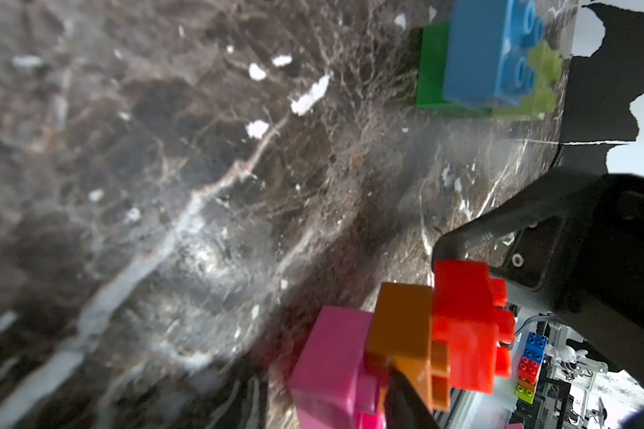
> What's the minimum gripper opening that fits around the red brick at pixel x=463, y=325?
1.0 inches.
> Distance, the blue brick at pixel x=480, y=46 to the orange brick at pixel x=403, y=322?
3.6 inches.
> Tell me which of the green brick at pixel x=430, y=69 and the pink brick at pixel x=332, y=373 sits nearer to the lens.
The pink brick.
